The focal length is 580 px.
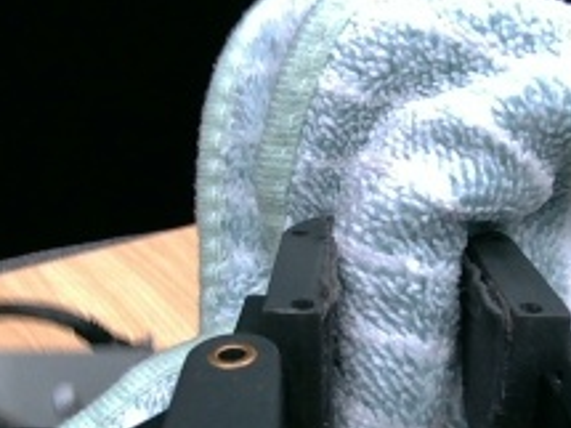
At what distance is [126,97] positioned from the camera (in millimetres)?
1102

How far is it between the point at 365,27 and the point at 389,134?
17 millimetres

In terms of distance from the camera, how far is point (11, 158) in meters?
1.05

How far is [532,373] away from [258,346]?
0.118 ft

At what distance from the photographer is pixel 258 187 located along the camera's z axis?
4.44 inches

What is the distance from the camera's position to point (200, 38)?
3.715 ft

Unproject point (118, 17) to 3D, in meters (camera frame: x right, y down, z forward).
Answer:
(-0.280, -0.332, 1.033)

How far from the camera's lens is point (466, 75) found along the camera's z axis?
91mm

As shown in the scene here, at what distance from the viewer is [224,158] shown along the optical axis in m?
0.12

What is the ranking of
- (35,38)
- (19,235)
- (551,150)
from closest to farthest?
(551,150) < (35,38) < (19,235)

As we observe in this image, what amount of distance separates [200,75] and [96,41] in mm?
203

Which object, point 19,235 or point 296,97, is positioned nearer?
point 296,97

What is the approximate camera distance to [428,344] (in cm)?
8.5

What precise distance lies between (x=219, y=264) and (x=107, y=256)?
37.8cm

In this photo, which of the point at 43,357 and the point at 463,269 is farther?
the point at 43,357

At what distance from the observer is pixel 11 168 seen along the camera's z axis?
3.471 ft

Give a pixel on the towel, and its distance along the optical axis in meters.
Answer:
(527,105), 0.086 meters

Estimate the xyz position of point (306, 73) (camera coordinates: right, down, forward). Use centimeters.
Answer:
(0.4, -2.4, 10.0)
